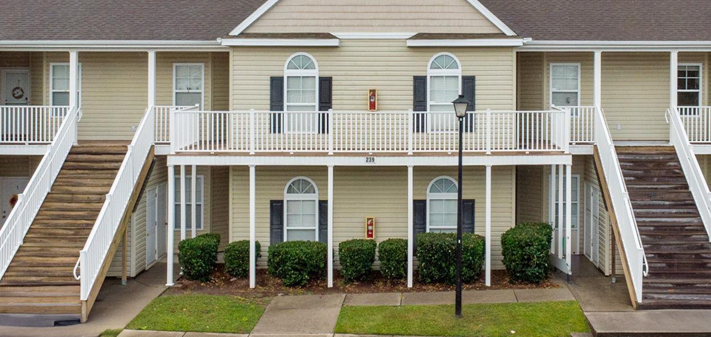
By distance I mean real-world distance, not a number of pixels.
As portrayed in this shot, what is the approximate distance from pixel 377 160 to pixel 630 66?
24.5 feet

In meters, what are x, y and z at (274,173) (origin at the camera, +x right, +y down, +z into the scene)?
(-1.92, 0.12, 17.52)

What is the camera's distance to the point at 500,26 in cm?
1687

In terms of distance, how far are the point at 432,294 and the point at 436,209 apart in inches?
103

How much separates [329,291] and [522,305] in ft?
13.5

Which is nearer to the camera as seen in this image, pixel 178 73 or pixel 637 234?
pixel 637 234

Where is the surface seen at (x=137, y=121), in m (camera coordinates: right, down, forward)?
(-5.60, -1.21, 18.91)

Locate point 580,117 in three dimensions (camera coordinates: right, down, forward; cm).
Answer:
(542, -122, 1759)

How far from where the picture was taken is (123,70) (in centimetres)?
1895

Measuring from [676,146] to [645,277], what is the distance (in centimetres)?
427

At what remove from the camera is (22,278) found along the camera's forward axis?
560 inches

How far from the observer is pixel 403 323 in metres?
13.4

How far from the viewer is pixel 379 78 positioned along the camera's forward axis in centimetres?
1725

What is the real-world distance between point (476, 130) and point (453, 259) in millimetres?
3119

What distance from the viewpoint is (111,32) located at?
18169 millimetres

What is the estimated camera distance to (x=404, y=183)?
17.4 metres

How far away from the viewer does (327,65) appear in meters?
17.2

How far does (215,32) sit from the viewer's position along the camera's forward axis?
714 inches

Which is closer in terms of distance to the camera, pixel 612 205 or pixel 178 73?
pixel 612 205

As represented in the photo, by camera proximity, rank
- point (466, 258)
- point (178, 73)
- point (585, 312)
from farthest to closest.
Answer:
point (178, 73), point (466, 258), point (585, 312)

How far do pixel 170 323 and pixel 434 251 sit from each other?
5.70m

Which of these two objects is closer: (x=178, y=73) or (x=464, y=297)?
(x=464, y=297)

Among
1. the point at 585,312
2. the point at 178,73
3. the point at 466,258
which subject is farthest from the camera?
the point at 178,73
